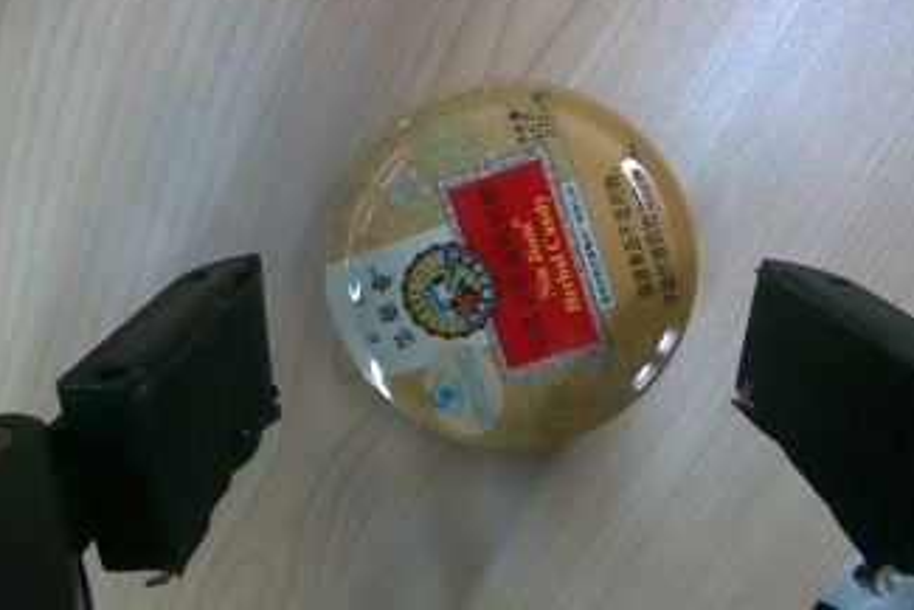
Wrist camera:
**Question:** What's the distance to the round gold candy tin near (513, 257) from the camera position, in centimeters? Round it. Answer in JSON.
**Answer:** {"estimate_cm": 12}

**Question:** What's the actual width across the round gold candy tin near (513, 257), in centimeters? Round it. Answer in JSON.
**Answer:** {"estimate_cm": 7}

